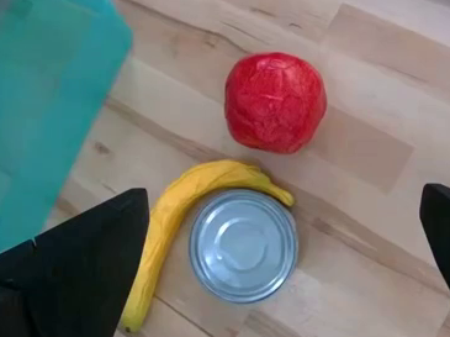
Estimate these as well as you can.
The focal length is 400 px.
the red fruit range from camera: 276 millimetres
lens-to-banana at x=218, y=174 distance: 324 millimetres
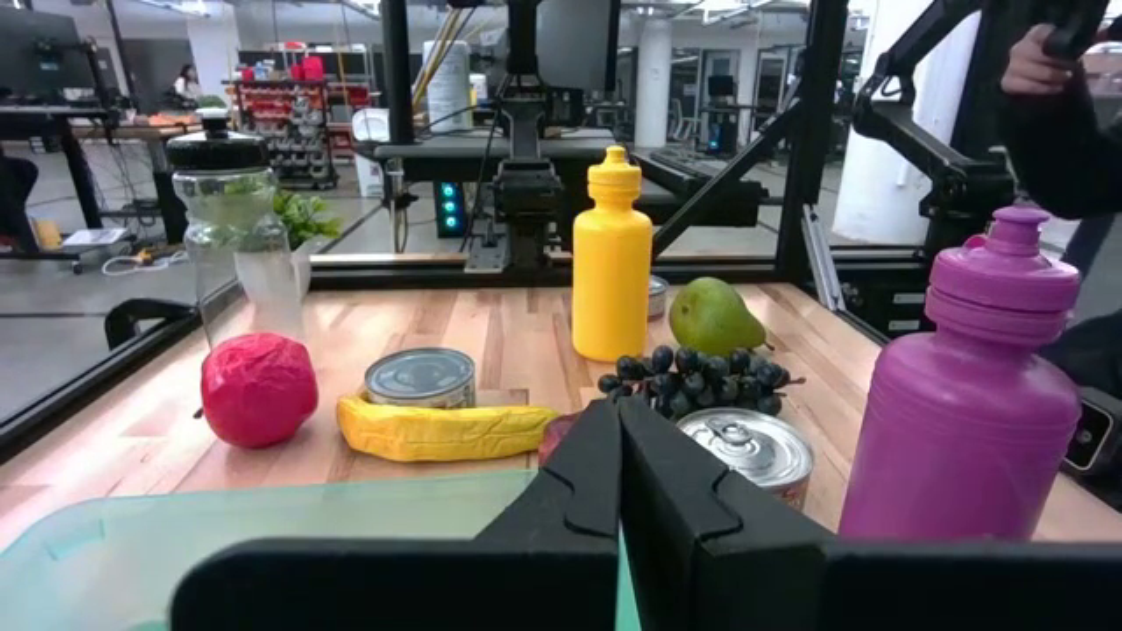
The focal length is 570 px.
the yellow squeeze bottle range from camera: 493 millimetres
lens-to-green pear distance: 525 millimetres
